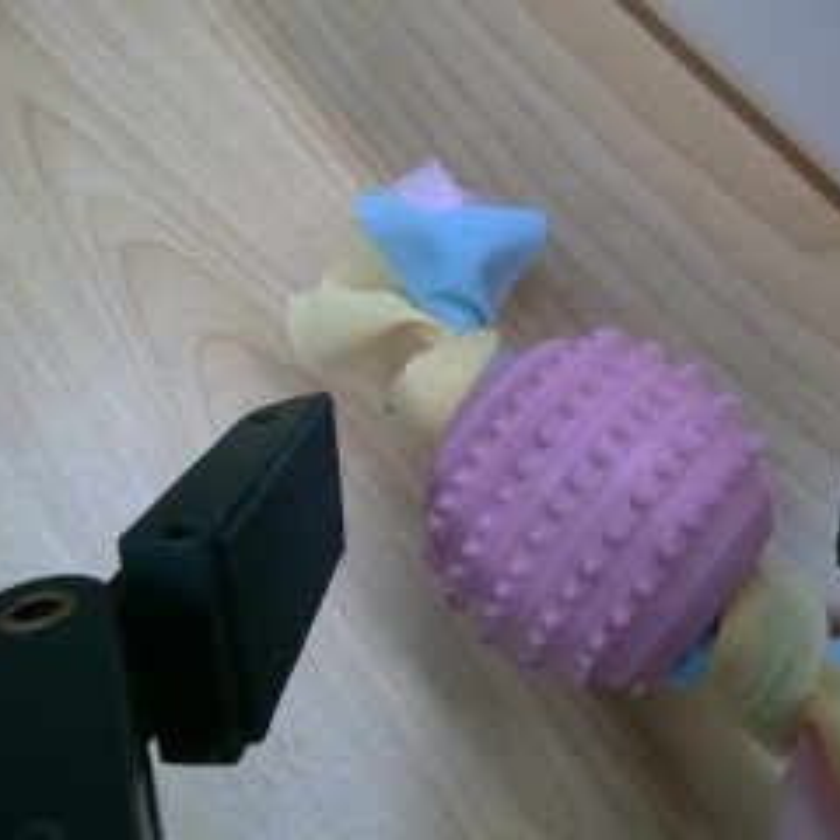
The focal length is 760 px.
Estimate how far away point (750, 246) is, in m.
0.173
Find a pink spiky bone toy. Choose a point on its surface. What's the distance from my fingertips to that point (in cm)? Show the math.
Where the fingertips would meet: at (591, 463), depth: about 11.2 cm
Pink spiky bone toy: at (596, 491), depth: about 10.2 cm
Ahead = object depth - fingertip depth = 10.2 - 11.2 = -1.0 cm
Right of the fingertips: about 0.0 cm
Down from the fingertips: about 0.3 cm
Straight-line distance = sqrt(ahead^2 + right^2 + down^2) = sqrt((-1.0)^2 + 0.0^2 + 0.3^2) = 1.0 cm
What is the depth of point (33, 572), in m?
0.150
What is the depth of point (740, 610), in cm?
11.3
